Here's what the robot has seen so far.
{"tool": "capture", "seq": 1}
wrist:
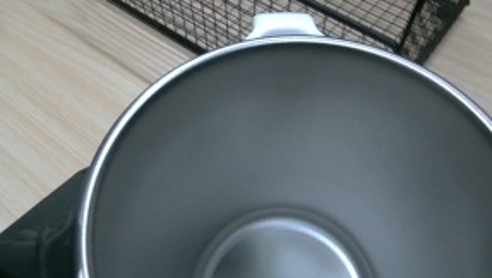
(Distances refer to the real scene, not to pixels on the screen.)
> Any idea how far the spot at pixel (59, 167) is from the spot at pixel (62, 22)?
Roughly 6.5 inches.
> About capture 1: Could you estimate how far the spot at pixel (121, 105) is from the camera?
Close to 12.1 inches.
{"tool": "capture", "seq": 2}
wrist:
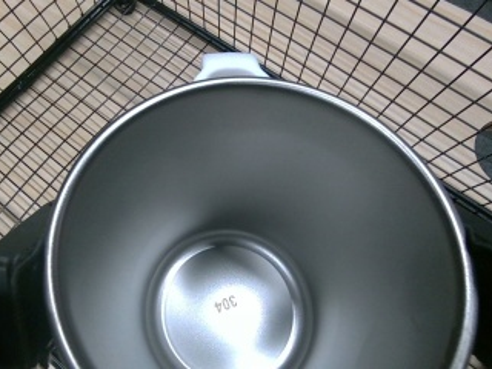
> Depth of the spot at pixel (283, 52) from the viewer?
The spot at pixel (283, 52) sits about 8.9 inches away.
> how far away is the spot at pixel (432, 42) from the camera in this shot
9.6 inches, roughly.
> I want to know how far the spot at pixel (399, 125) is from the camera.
The depth is 8.7 inches.
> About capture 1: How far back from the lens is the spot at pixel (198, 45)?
Roughly 13.1 inches.
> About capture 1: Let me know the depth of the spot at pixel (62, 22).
I'd estimate 14.4 inches.
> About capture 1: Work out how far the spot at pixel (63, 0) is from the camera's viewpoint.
It's roughly 15.2 inches from the lens.
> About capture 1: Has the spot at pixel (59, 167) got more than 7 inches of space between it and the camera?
yep
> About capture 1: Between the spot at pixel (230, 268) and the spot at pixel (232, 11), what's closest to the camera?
The nearer one is the spot at pixel (230, 268).
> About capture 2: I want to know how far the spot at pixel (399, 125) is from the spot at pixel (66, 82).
My estimate is 8.6 inches.
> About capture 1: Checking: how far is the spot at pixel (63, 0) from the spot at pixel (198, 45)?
Around 6.3 inches.
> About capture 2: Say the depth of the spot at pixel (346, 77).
About 9.0 inches from the camera.
